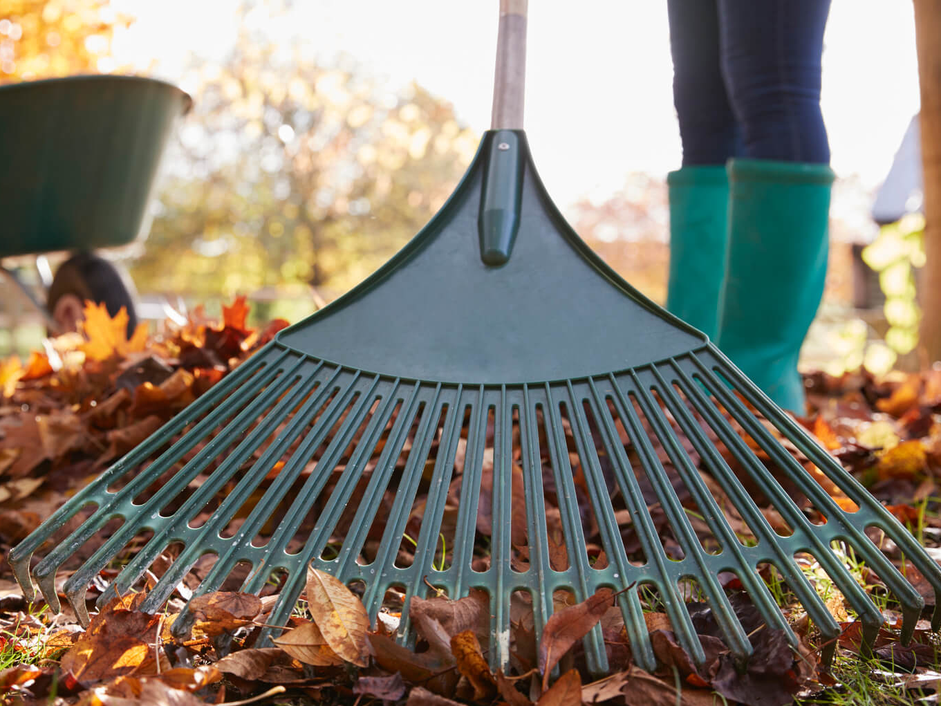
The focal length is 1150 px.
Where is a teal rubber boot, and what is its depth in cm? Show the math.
Location: (773, 271)
Edges: (767, 393), (781, 162)
Size in the image = sqrt((781 - 767)^2 + (393 - 162)^2) = 231 px
Real size ≈ 27.9 cm
Distance from the camera = focal length * real size / size in the image = 1150 * 27.9 / 231 = 138.9 cm
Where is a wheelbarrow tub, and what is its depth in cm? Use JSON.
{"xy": [1, 174], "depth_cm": 215.1}
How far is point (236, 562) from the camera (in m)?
0.991
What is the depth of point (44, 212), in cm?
221.5
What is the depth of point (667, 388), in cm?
104.7
